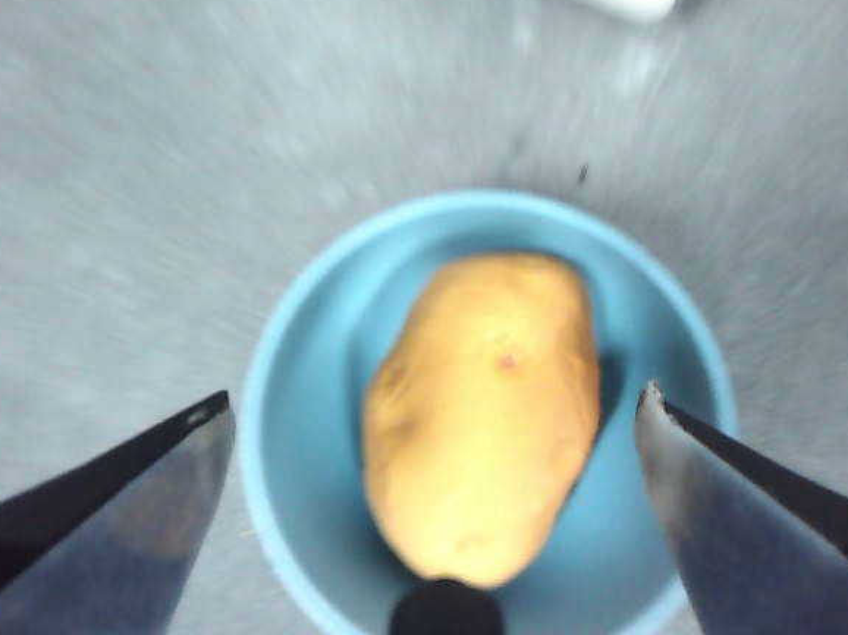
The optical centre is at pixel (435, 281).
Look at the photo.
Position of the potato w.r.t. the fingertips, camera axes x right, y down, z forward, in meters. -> (0.011, 0.009, 0.032)
